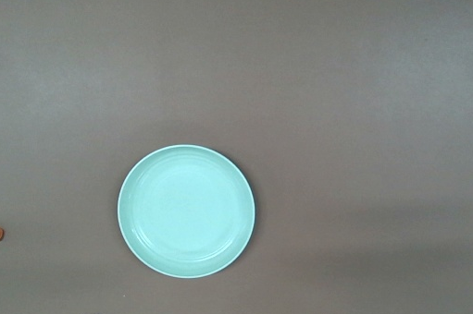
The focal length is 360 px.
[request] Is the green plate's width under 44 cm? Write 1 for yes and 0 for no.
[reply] 1
